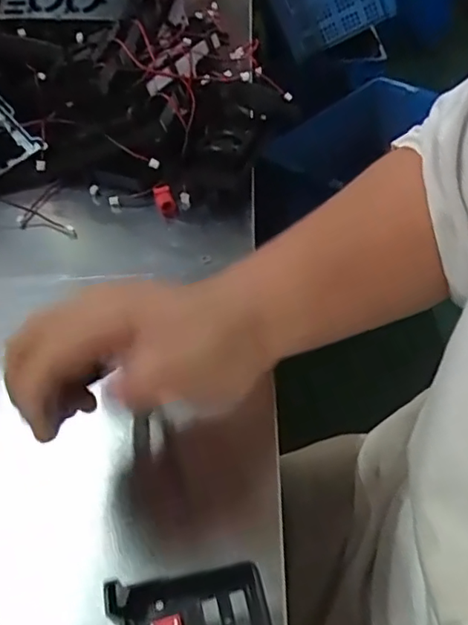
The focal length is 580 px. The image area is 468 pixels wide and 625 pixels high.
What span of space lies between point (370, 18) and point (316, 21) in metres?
0.240

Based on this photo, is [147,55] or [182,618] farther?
[147,55]

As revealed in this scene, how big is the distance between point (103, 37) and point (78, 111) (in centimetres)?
9.8

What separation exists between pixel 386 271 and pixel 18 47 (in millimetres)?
492

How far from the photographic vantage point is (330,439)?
1.747 feet

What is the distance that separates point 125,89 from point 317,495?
403 millimetres

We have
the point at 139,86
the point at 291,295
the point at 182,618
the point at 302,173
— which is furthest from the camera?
the point at 302,173

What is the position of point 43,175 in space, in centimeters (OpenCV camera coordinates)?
(-18.4, -13.3, 56.8)

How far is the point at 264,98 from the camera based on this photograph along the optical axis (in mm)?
635

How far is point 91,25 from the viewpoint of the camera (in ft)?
2.011

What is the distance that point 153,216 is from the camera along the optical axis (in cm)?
52.5

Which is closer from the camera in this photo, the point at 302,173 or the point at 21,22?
the point at 21,22

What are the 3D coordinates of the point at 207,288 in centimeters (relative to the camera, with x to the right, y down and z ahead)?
(-1.4, -1.3, 30.6)

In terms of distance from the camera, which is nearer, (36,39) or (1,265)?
(1,265)

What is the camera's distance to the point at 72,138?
0.564 metres

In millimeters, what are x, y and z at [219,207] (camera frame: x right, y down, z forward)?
(-13, -95, 526)

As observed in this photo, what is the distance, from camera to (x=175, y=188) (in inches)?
20.77

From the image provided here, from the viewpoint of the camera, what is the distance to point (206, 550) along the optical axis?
0.448 meters

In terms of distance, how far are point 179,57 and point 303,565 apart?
0.500 metres

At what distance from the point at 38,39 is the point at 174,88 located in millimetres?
177

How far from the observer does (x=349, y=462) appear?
1.631ft

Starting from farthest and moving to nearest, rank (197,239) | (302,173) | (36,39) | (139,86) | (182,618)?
(302,173) → (36,39) → (139,86) → (197,239) → (182,618)

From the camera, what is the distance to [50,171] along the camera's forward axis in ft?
1.881
